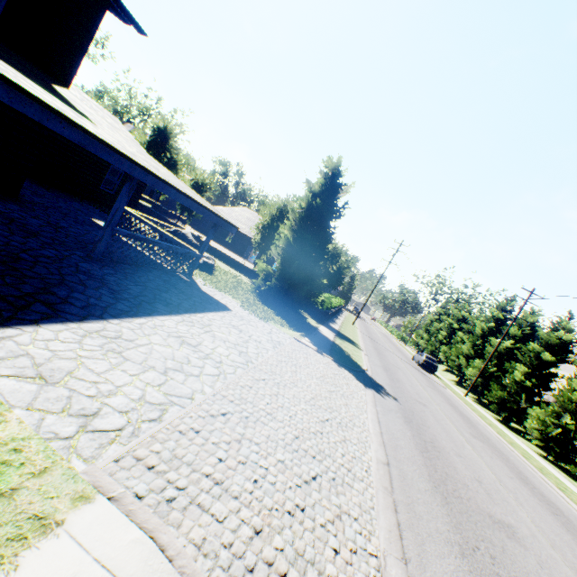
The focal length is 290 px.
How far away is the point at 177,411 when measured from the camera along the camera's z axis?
415 centimetres

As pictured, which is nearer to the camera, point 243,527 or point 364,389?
point 243,527

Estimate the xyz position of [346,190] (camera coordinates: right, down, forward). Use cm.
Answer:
(369, -620, 1830)

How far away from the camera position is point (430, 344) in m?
46.8

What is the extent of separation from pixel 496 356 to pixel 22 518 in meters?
36.0

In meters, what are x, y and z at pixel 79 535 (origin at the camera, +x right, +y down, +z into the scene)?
(-1.56, 1.85, 2.16)

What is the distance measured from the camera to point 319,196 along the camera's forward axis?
18109 millimetres

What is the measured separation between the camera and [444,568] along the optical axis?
405cm

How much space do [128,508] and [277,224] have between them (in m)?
23.5

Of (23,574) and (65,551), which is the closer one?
(23,574)

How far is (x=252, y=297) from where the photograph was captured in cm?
1606

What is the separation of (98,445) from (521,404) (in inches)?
1184

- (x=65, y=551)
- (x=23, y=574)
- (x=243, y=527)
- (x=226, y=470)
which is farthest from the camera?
(x=226, y=470)

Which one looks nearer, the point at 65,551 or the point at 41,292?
the point at 65,551

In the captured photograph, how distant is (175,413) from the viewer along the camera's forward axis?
4.09 m

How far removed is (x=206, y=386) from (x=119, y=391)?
1.57 meters

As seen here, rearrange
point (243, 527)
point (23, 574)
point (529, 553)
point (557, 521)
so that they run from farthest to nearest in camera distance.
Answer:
point (557, 521), point (529, 553), point (243, 527), point (23, 574)

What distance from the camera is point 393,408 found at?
33.9 feet

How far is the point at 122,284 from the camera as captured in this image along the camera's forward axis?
299 inches

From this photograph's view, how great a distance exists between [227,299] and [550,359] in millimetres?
26432

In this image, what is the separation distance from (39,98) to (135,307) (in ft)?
13.5

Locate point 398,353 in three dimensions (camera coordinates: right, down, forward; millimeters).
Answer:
(12791, 7632, 33688)

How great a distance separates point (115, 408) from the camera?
11.8 feet
